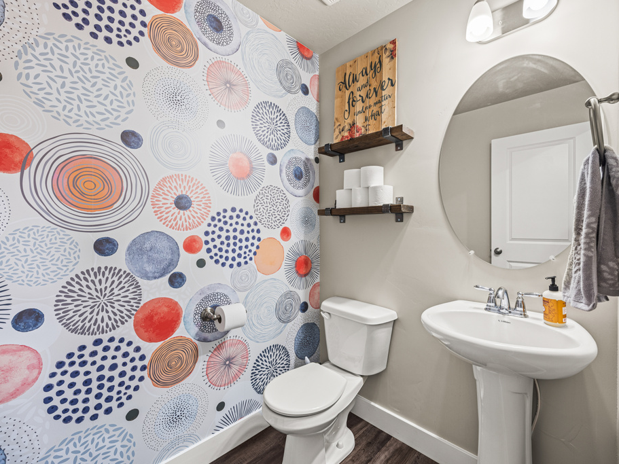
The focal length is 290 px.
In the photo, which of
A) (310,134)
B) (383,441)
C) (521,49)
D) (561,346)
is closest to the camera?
(561,346)

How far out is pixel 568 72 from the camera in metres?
1.12

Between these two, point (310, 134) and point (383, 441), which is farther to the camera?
point (310, 134)

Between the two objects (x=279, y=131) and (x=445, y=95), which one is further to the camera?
(x=279, y=131)

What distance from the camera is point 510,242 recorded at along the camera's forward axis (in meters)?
1.25

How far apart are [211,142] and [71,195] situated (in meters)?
0.64

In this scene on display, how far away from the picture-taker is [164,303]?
134cm

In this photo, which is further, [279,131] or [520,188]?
[279,131]

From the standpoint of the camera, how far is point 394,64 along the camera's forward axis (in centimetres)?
162

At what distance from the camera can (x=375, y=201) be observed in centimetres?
159

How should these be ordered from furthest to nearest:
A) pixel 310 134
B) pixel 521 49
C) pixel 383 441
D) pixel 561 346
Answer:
pixel 310 134 → pixel 383 441 → pixel 521 49 → pixel 561 346

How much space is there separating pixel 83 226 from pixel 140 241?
204mm

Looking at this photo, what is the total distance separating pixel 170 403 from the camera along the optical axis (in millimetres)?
1354

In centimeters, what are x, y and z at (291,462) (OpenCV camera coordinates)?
(-8, 105, 133)

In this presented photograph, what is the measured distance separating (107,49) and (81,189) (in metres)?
0.59

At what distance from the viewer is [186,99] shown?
1.42 meters

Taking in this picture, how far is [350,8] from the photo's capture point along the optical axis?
162 cm

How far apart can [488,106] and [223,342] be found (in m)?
1.71

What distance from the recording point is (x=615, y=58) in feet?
3.37

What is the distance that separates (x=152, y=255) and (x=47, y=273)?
35 centimetres

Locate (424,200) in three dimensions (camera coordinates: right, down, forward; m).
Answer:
(0.60, -0.17, 1.51)

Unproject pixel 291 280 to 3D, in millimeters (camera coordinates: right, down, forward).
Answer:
(-111, 312, 1861)

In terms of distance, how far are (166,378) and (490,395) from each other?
1.37 m
